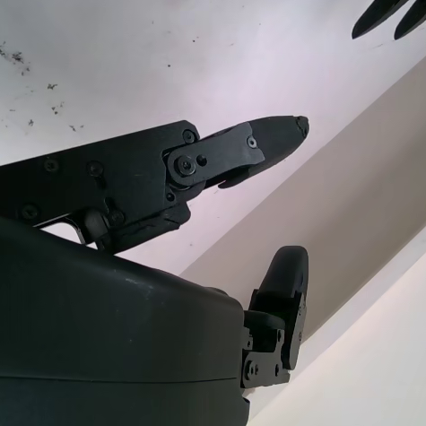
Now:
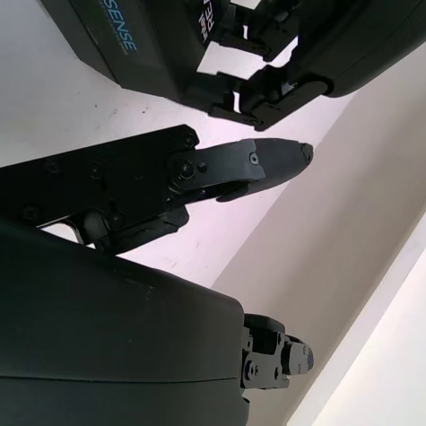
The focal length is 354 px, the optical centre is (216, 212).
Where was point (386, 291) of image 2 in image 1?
[383, 281]
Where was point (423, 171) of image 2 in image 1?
out of view
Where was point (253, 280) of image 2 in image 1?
[256, 246]
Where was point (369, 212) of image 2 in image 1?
[382, 204]
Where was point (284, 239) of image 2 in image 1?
[294, 214]
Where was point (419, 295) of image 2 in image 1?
[413, 292]
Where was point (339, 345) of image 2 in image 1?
[326, 322]
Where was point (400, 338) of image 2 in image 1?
[385, 329]
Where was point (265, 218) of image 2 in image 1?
[280, 189]
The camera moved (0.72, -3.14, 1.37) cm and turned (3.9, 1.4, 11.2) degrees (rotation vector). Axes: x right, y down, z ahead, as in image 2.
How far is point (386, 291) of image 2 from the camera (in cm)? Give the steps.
Same point in image 1: (383, 281)
Lens distortion: small
Without the rotation = (383, 281) rotated by (-3.9, -1.4, -11.2) degrees = (387, 272)
Disparity in y = 272 - 291 = -19 px
Pixels from centre = 272 - 212 = 60 px
Depth = (focal length * move down - pixels from centre * move ahead) / disparity = (354 * (-3.14) - 60 * 1.37) / (-19) = (-1111.56 - 82.2) / (-19) = -1193.76 / (-19) = 62.8 cm
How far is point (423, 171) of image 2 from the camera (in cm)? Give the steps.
Same point in image 1: out of view, so can't triangulate
Estimated depth ~ 74.2 cm
